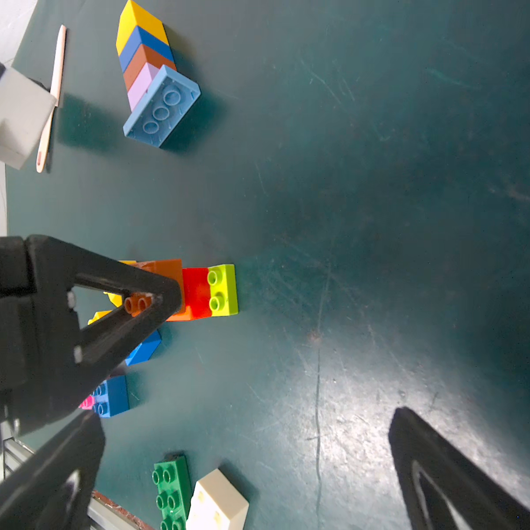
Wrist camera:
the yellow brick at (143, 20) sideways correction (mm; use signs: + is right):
-83
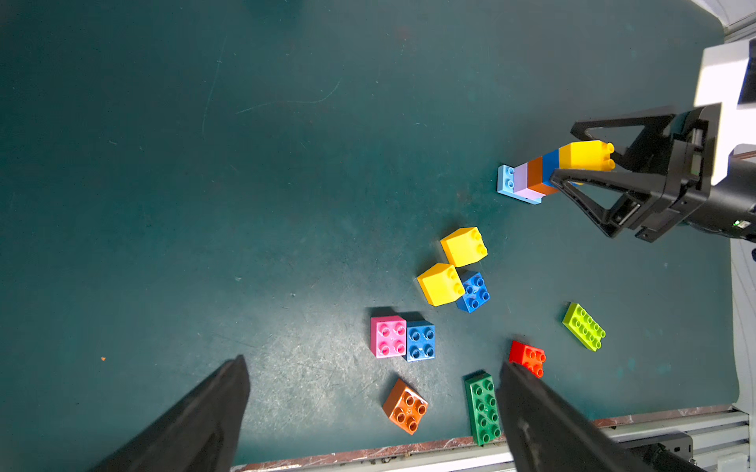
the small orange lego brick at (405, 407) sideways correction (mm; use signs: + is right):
+30
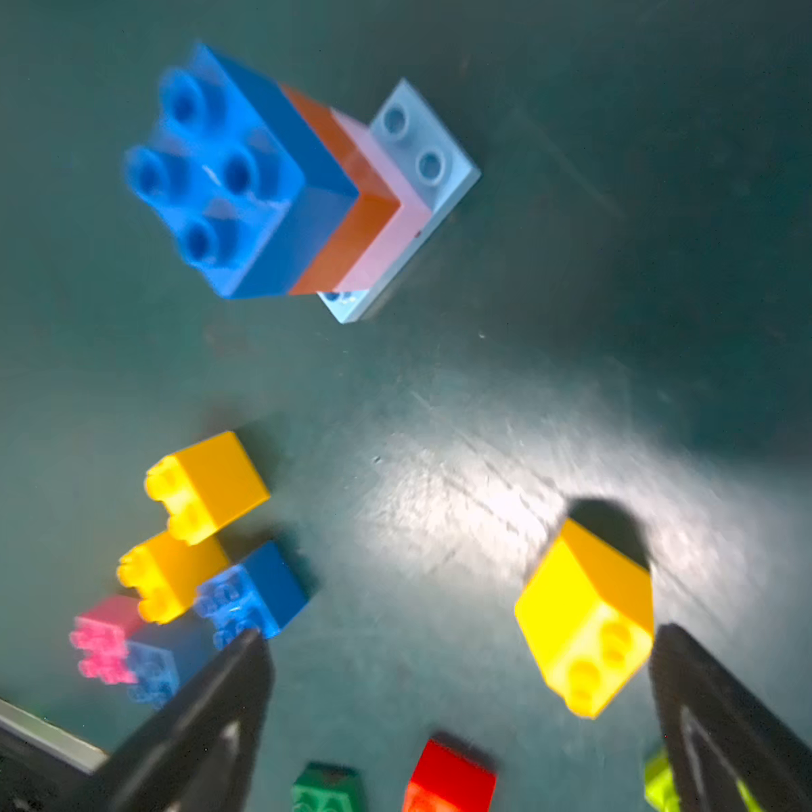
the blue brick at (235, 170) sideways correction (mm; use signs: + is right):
-43
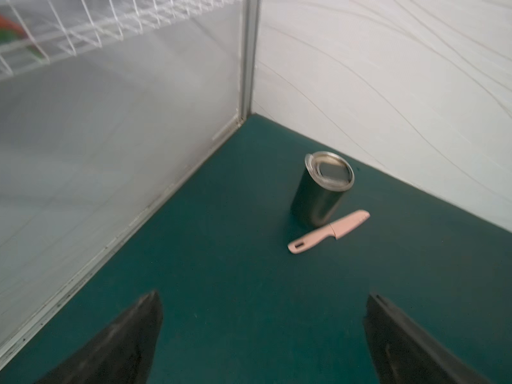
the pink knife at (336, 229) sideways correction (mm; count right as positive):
+141
